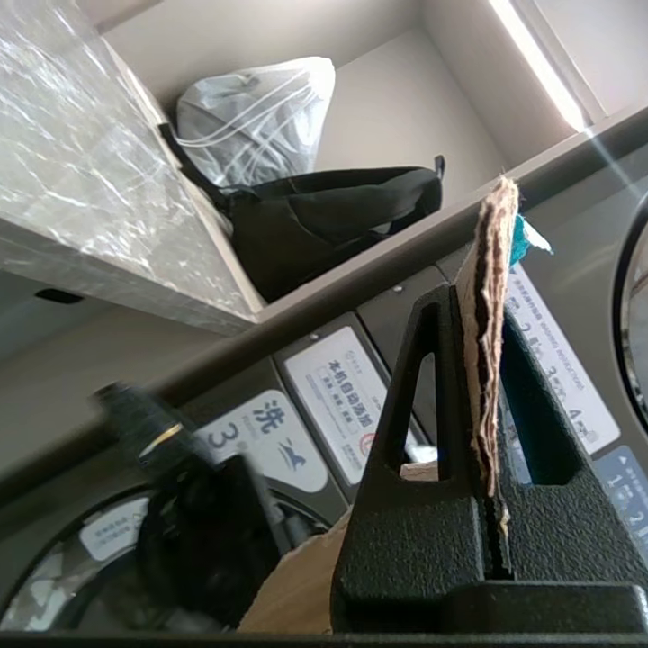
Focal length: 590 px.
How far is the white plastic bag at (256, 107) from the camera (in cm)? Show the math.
True span: about 19.7 cm
Edges: (249, 68), (271, 180)
Span in the image = sqrt((271 - 249)^2 + (180 - 68)^2) = 114 px
Distance from the camera = focal length * true span / span in the image = 590 * 19.7 / 114 = 102.0 cm
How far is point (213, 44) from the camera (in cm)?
98.6
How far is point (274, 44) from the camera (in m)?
1.05
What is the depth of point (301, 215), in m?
0.90
